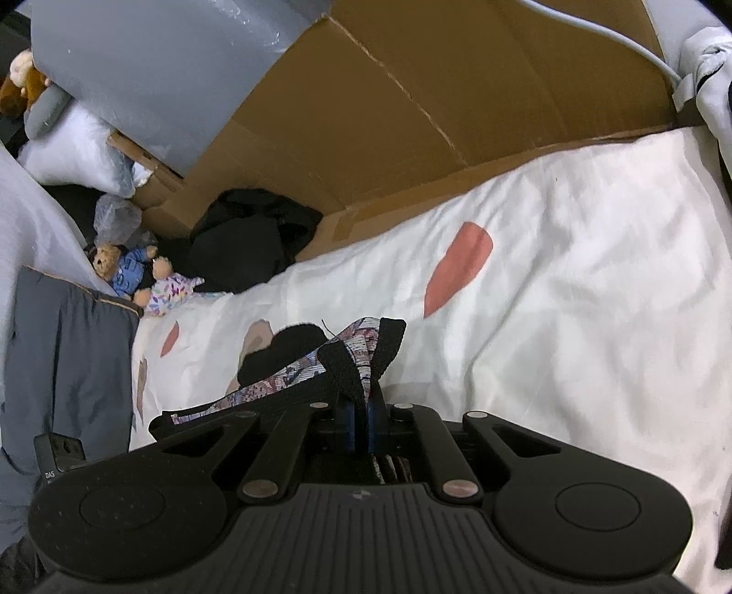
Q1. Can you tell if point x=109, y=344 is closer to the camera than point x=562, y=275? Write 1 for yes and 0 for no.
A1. 0

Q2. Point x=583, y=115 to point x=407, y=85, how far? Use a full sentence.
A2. In the real scene, point x=583, y=115 and point x=407, y=85 are separated by 159 mm, point to point.

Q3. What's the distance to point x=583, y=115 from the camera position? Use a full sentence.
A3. Measured from the camera, point x=583, y=115 is 205 mm away.

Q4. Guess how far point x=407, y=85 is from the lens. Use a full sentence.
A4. The camera depth at point x=407, y=85 is 258 mm.

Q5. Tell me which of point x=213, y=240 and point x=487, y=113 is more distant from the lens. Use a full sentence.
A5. In this photo, of point x=213, y=240 and point x=487, y=113, the more distant one is point x=213, y=240.

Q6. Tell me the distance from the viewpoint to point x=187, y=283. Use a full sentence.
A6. In this image, the depth of point x=187, y=283 is roughly 780 mm.

